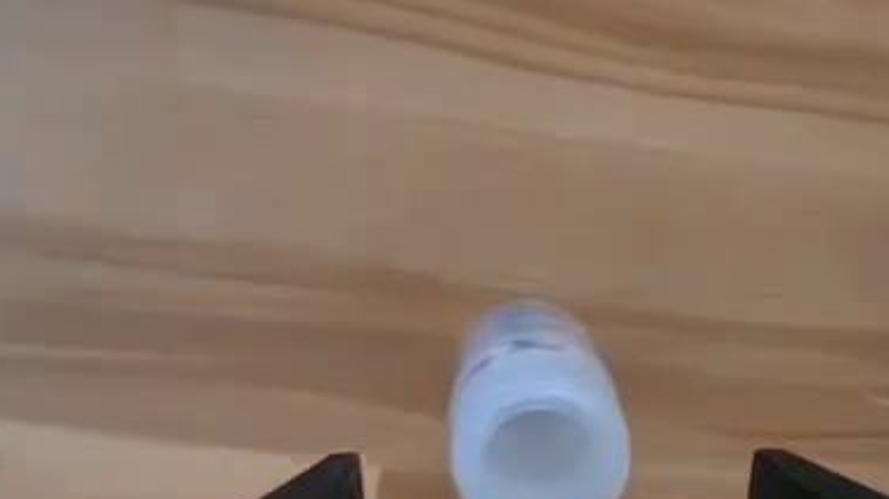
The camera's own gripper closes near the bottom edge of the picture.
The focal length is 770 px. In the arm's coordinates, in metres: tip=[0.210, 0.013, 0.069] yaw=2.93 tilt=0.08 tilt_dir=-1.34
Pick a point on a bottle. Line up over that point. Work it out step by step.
Bottle: pixel (540, 448)
Going straight down, the gripper lands at: (562, 424)
Error right in the picture ≈ -0.003 m
Error up in the picture ≈ -0.005 m
Picture right, in the arm's axes = (cos(yaw), sin(yaw)) = (cos(2.93), sin(2.93)) = (-0.978, 0.210)
Picture up, in the arm's axes = (-sin(yaw), cos(yaw)) = (-0.210, -0.978)
Move = error right * picture right + error up * picture up = -0.003 * (-0.978, 0.210) + (-0.005) * (-0.210, -0.978) = (0.004, 0.004) m
Goal = tip + move = (0.210, 0.013) + (0.004, 0.004) = (0.214, 0.017) m
Length of the move = sqrt(0.004^2 + 0.004^2) = 0.006 m
Lined up before the move (within 0.02 m)? 0.006 < 0.02, so yes
